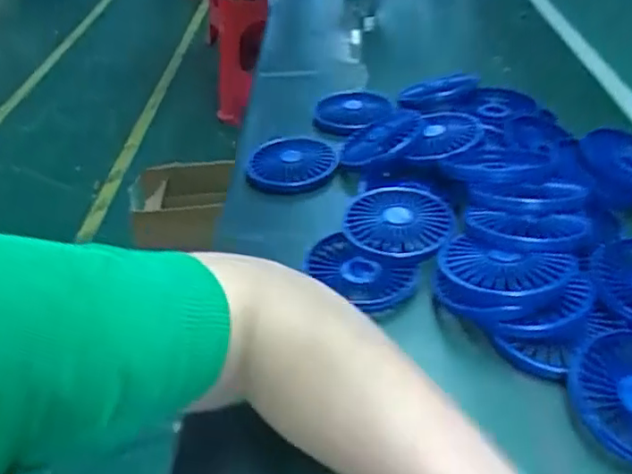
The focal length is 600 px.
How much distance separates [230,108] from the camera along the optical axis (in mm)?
1834

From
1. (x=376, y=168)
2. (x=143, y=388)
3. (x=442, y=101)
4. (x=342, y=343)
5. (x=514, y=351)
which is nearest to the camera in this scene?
(x=143, y=388)

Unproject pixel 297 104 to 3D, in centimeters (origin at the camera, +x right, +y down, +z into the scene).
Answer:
(-2.4, -16.9, 76.2)

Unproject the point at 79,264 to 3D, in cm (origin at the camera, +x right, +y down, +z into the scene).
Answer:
(-9.8, 1.1, 24.6)

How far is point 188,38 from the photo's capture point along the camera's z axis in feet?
5.995

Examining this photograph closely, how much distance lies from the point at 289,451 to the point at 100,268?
14.0 cm

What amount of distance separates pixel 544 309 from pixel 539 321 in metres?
0.010

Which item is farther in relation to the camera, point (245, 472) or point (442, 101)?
point (442, 101)

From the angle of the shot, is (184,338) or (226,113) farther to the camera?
(226,113)

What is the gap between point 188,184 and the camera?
4.666 ft

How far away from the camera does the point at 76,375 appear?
23.4 centimetres

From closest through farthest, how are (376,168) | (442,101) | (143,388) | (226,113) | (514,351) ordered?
(143,388) → (514,351) → (376,168) → (442,101) → (226,113)

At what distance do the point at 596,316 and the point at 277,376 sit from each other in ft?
0.707

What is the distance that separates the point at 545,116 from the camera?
614 millimetres

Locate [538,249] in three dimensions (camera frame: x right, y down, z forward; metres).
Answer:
(0.150, 0.008, 0.404)

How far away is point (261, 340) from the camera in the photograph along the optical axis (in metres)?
0.311

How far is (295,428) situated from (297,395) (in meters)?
0.018

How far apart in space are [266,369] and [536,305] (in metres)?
0.183

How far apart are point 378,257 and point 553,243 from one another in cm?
12.2

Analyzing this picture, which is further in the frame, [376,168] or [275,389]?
[376,168]

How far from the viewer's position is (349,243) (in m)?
0.462

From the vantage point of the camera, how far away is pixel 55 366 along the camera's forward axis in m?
0.230

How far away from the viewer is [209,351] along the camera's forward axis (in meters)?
0.260
